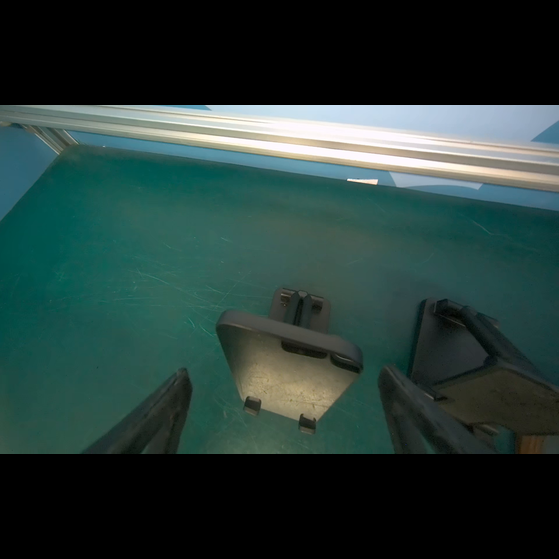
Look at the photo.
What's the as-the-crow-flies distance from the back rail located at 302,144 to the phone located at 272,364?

Roughly 9.9 inches.

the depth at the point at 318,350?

Roughly 3.3 inches.

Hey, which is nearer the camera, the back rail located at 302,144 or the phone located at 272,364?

The phone.

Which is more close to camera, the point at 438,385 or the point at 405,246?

The point at 438,385.

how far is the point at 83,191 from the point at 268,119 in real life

Roughly 13.8 inches.

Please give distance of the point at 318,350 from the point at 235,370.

Roughly 2.9 inches.

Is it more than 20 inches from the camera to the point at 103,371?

No.

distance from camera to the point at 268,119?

Roughly 10.2 inches.

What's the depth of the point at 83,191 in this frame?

Roughly 13.7 inches.

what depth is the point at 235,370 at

Roughly 5.2 inches.

